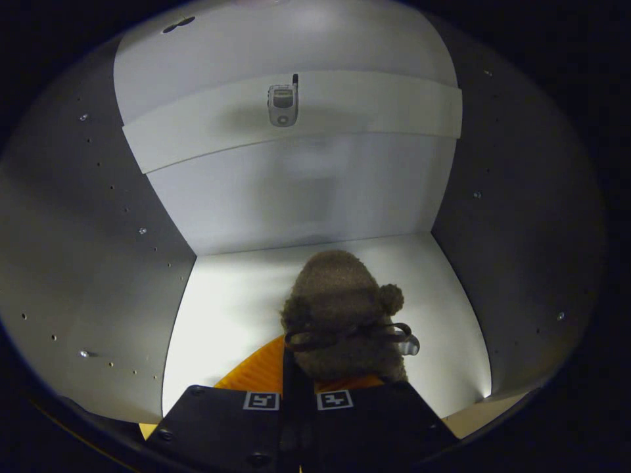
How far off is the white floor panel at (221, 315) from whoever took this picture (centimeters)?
The white floor panel at (221, 315) is at a depth of 18.6 cm.
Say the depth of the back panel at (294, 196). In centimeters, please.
Looking through the camera, the back panel at (294, 196) is about 21.1 cm away.
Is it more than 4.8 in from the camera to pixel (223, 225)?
yep
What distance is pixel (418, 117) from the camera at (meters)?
Pixel (418, 117) is at a depth of 0.152 m.
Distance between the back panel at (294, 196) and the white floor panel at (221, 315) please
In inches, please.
A straight line from the back panel at (294, 196) to the white floor panel at (221, 315) would be 6.1 in long.
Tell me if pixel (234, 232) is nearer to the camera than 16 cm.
nope
